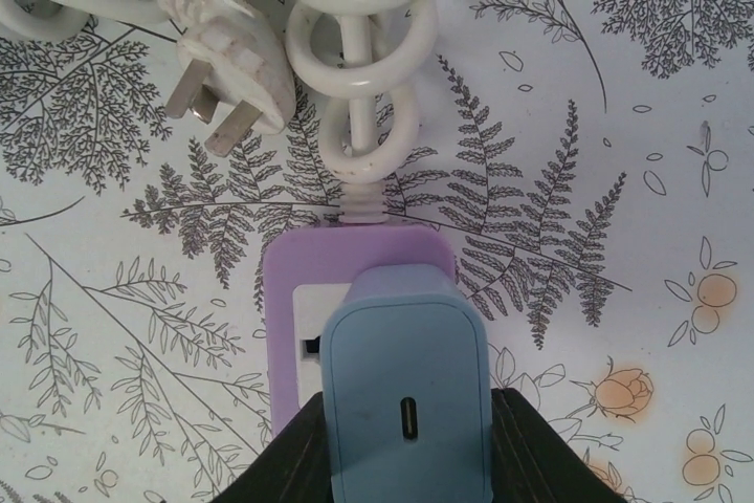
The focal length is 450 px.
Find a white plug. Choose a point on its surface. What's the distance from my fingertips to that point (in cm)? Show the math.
Where the fingertips would meet: at (417, 415), depth ≈ 9.5 cm
White plug: at (231, 57), depth ≈ 11.3 cm
Forward = object depth − fingertip depth = 11.3 − 9.5 = 1.8 cm
Right of the fingertips ≈ -4.6 cm
Down from the fingertips ≈ -8.4 cm
Straight-line distance = √(forward² + right² + down²) = √(1.8² + (-4.6)² + (-8.4)²) = 9.7 cm
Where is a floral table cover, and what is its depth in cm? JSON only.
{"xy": [623, 173], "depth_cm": 14.2}
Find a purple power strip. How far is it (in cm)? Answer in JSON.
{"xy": [318, 256], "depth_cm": 11.3}
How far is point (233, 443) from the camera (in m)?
0.150
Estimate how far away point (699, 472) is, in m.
0.151
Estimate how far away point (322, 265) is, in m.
0.113
